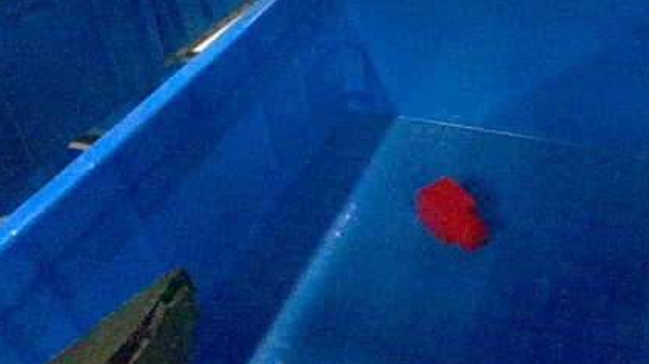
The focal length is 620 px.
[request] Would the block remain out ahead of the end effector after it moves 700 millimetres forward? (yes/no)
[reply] No.
